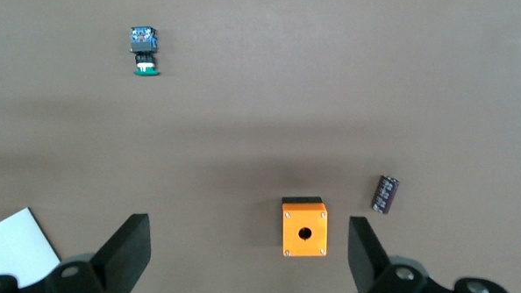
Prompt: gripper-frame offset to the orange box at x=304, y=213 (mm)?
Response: Right 63 millimeters / down 168 millimeters / forward 373 millimeters.

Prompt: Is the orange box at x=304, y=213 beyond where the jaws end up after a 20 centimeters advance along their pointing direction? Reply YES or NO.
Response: YES.

